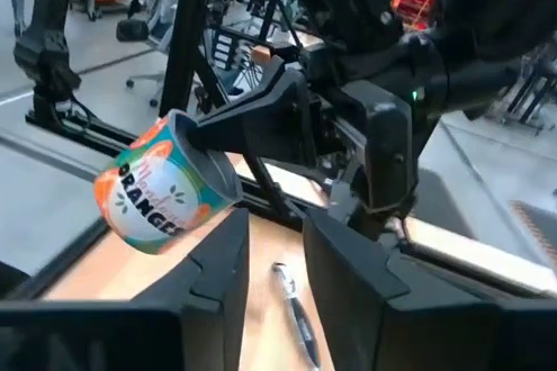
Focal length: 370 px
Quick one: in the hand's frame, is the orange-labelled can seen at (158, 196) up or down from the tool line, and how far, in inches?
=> It's 0.9 inches down in the gripper's frame.
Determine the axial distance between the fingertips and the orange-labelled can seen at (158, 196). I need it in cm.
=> 7.4 centimeters.
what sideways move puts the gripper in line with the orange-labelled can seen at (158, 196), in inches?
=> Probably 2.2 inches left.
